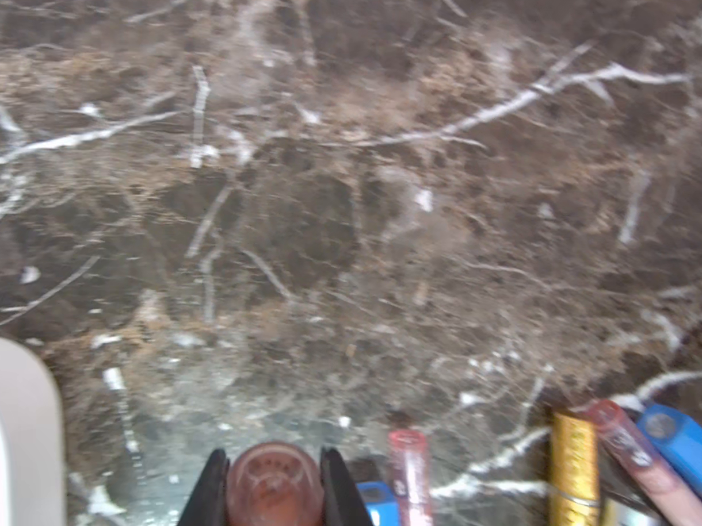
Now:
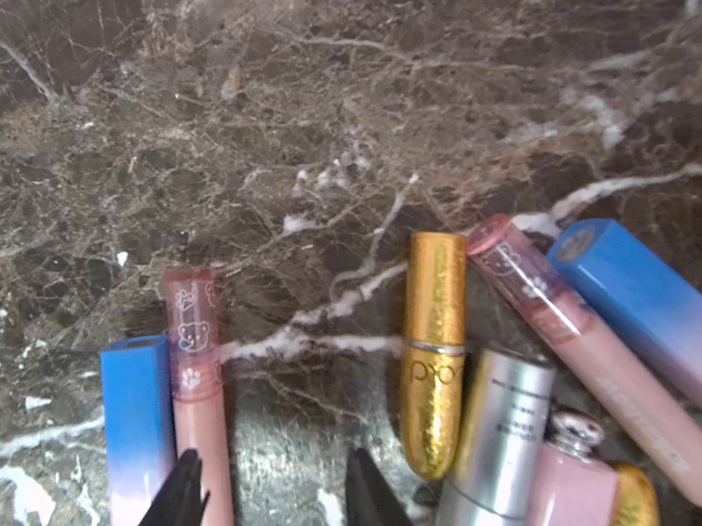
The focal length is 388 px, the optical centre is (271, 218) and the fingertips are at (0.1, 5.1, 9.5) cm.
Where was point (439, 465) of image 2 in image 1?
out of view
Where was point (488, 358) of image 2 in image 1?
[613, 505]
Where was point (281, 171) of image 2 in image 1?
[458, 359]
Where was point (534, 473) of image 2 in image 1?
out of view
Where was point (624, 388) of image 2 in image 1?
out of view
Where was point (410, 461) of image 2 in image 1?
out of view
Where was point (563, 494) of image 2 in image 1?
out of view
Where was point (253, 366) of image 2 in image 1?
[442, 504]
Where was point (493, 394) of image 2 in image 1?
out of view
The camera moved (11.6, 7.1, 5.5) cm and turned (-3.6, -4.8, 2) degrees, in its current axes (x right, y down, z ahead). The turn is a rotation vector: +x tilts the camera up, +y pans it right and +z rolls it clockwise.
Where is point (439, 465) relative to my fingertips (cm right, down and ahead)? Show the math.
Same point in image 1: out of view, so can't triangulate
Estimated depth ≈ 12.5 cm
Right of the camera ≈ 5.4 cm
Down from the camera ≈ 7.4 cm
From the fingertips = (right, down, depth) - fingertips = (5.4, 7.4, 12.5) - (0.1, 5.1, 9.5) = (5.3, 2.3, 3.0) cm
Is that point where the fingertips would close? no
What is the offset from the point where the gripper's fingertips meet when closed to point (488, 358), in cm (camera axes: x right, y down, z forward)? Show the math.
Same point in image 1: (613, 505)
Lens distortion: small
Corrected for the turn = (613, 505) rotated by (3.6, 4.8, -2) degrees = (668, 477)
Parallax in x = 668 - 488 = 180 px
Pixels from centre = 668 - 271 = 397 px
Depth = (focal length * move right - pixels from centre * move ahead) / parallax = (388 * 11.6 - 397 * 5.5) / 180 = (4500.8 - 2183.5) / 180 = 2317.3 / 180 = 12.9 cm
Right of the camera ≈ 7.2 cm
Down from the camera ≈ 4.3 cm
From the fingertips = (right, down, depth) - fingertips = (7.2, 4.3, 12.9) - (0.1, 5.1, 9.5) = (7.1, -0.8, 3.4) cm
Is that point where the fingertips would close? no
